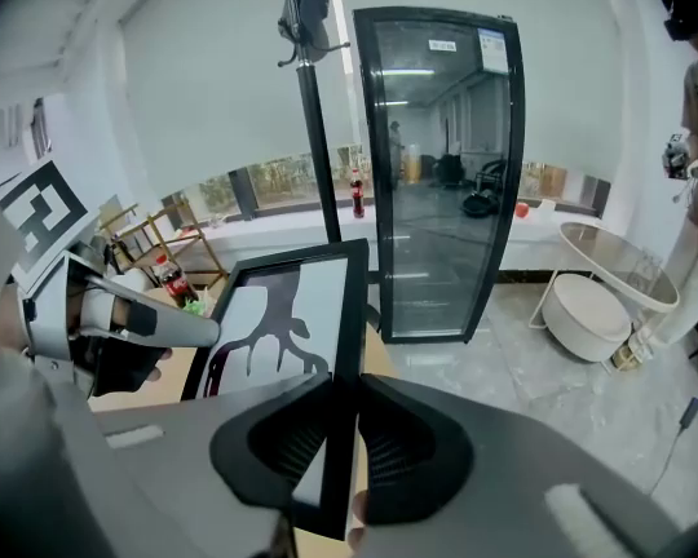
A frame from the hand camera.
> Estimate the camera's range to the surface at (471, 291).
a) 56.1 centimetres
b) 101.9 centimetres
c) 30.9 centimetres
a
> How far into the scene is the surface at (251, 190), counting from the camera?
a) 116.6 centimetres
b) 256.4 centimetres
a
> Would the surface at (217, 191) be more than 200 centimetres from the camera in this shot?
a) No
b) Yes
a
